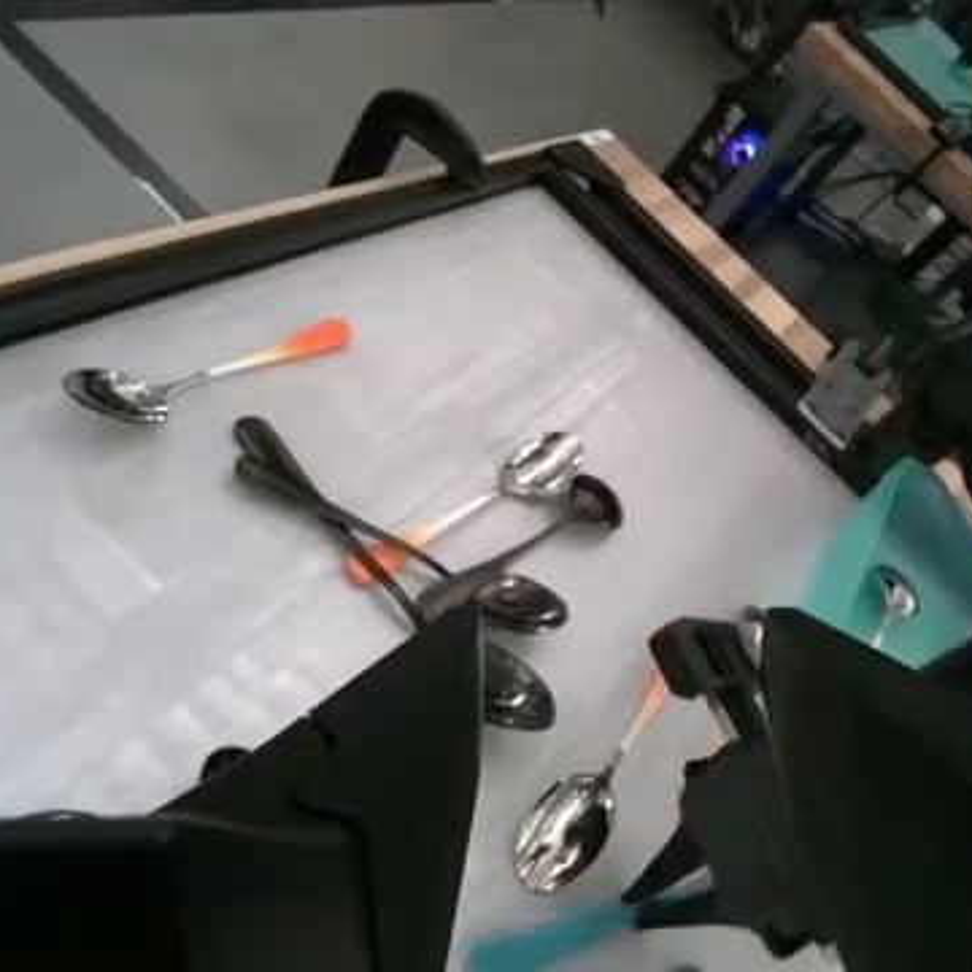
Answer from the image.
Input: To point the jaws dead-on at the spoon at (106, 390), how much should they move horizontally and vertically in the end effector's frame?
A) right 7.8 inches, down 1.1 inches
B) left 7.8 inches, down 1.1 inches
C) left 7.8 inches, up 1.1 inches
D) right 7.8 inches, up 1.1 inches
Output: B)
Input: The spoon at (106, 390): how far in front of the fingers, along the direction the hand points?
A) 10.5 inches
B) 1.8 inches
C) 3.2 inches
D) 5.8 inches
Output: A)
